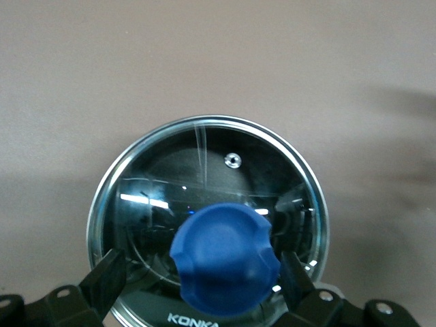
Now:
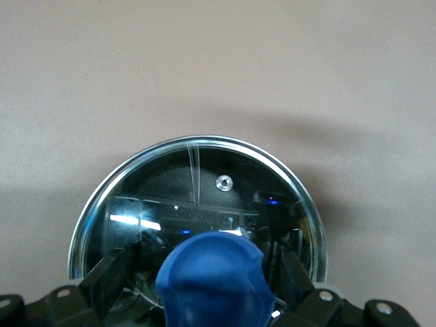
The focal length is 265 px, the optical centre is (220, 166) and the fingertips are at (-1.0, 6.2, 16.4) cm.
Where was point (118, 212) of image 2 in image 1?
[129, 191]
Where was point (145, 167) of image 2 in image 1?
[153, 148]
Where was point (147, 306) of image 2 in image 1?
[156, 278]
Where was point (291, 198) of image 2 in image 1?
[297, 179]
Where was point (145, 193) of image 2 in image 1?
[154, 173]
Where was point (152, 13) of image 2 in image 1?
out of view
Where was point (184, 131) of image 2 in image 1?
[192, 111]
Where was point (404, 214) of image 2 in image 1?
[404, 198]
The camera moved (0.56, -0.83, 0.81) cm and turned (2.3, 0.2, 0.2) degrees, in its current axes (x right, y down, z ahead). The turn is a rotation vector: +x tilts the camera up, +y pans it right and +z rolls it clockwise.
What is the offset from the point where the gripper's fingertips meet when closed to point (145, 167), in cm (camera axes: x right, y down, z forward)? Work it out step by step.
Same point in image 1: (153, 148)
Lens distortion: small
Corrected for the turn = (153, 148) rotated by (-2.3, -0.2, -0.2) degrees = (152, 159)
Parallax in y = 159 - 167 = -8 px, too small to triangulate
Estimated depth ~ 18.0 cm
Right of the camera = (x - centre x) * depth / focal length = (145 - 220) * 18.0 / 265 = -5.1 cm
Down from the camera = (y - centre y) * depth / focal length = (167 - 166) * 18.0 / 265 = 0.1 cm
From the fingertips = (right, down, depth) - fingertips = (-5.1, 0.1, 18.0) - (-1.0, 6.2, 16.4) = (-4.1, -6.1, 1.6) cm
Between the fingers? no
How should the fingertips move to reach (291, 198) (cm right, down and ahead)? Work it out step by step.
Same point in image 1: (297, 179)
Lens distortion: small
Corrected for the turn = (297, 179) rotated by (-2.3, -0.2, -0.2) degrees = (296, 189)
Parallax in y = 189 - 198 = -9 px, too small to triangulate
Estimated depth ~ 18.6 cm
Right of the camera = (x - centre x) * depth / focal length = (291 - 220) * 18.6 / 265 = 5.0 cm
Down from the camera = (y - centre y) * depth / focal length = (198 - 166) * 18.6 / 265 = 2.2 cm
From the fingertips = (right, down, depth) - fingertips = (5.0, 2.2, 18.6) - (-1.0, 6.2, 16.4) = (6.0, -4.0, 2.2) cm
Between the fingers? no
